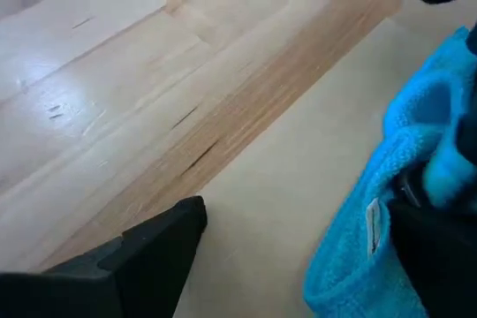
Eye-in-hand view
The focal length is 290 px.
How should the TCP move vertically in its camera image, up or down, to point straight at the cloth at <358, 286>?
down

Give me the side offset to the cloth at <358, 286>, measured from the fingertips. Answer in m.
right: 0.020

